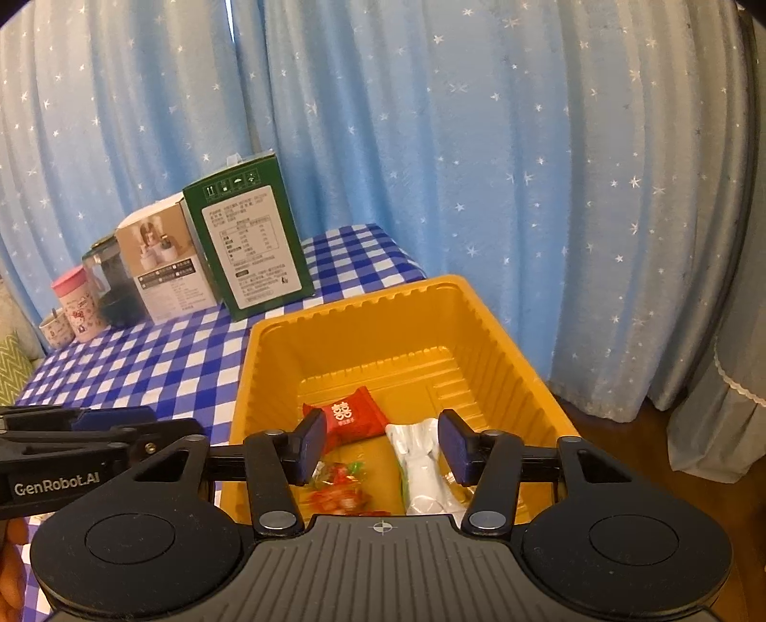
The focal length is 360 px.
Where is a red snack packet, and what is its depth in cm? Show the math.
Position in the image: (350, 414)
Endpoints: (339, 399), (354, 442)
Size in pixels = sqrt((354 - 339)^2 + (442 - 399)^2) = 46 px
True size: about 3.6 cm
Depth = focal length * true size / size in pixels = 360 * 3.6 / 46 = 28.2 cm
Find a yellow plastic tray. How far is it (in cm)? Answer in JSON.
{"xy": [503, 345], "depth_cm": 25.2}
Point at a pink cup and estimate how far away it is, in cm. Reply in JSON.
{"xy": [79, 302], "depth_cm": 51.3}
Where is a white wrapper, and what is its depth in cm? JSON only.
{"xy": [422, 472], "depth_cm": 22.4}
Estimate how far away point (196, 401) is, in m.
0.35
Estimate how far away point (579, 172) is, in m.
0.67
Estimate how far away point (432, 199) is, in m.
0.73
